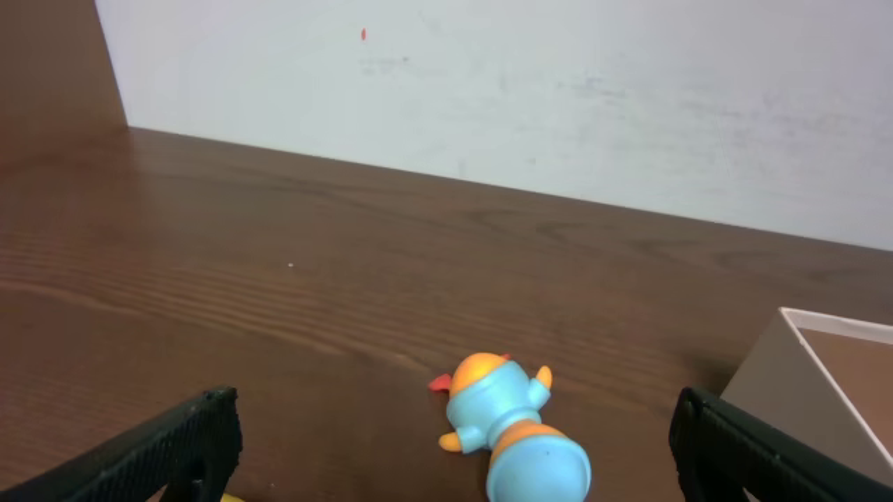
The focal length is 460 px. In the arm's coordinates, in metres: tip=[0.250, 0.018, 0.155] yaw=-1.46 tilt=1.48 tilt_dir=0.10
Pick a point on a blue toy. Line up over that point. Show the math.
Blue toy: at (540, 472)
Spot straight below the gripper: below the picture
Error right in the picture ≈ 0.060 m
Error up in the picture ≈ 0.067 m
Picture right, in the arm's axes = (cos(yaw), sin(yaw)) = (cos(-1.46), sin(-1.46)) = (0.111, -0.994)
Picture up, in the arm's axes = (-sin(yaw), cos(yaw)) = (0.994, 0.111)
Move = error right × picture right + error up × picture up = 0.060 × (0.111, -0.994) + 0.067 × (0.994, 0.111) = (0.073, -0.052) m
New position = tip + move = (0.250, 0.018) + (0.073, -0.052) = (0.323, -0.034) m
Distance to move = √(0.073² + (-0.052)²) = 0.090 m
Lined up before the move (within 0.02 m)? 0.090 ≥ 0.02, so no
